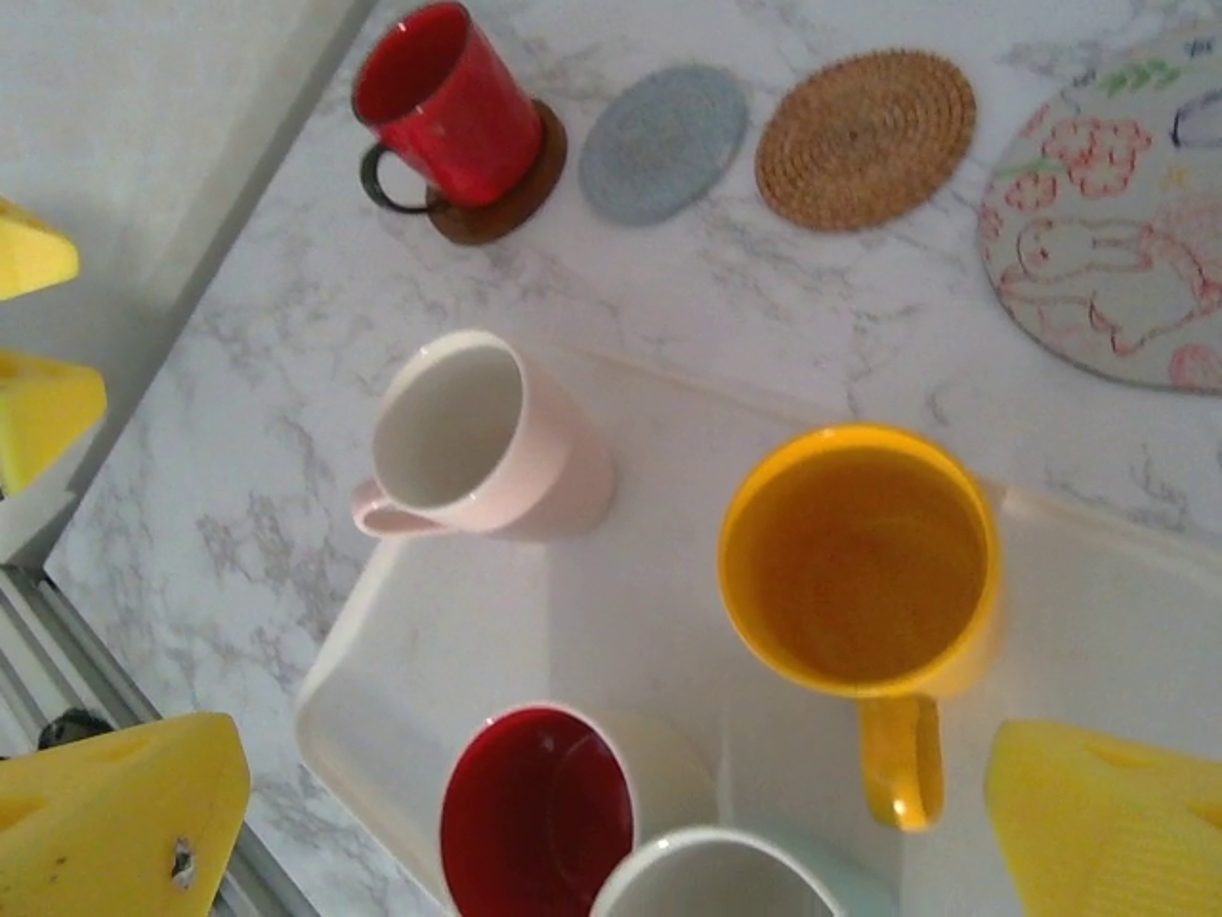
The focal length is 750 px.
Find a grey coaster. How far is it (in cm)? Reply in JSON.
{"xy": [661, 119], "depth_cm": 44.7}
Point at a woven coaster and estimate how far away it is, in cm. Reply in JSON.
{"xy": [863, 138], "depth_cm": 37.8}
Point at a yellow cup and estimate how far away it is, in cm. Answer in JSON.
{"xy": [860, 560], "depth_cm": 30.4}
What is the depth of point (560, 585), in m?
0.376
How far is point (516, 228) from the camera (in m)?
0.482
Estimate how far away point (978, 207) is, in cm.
34.1
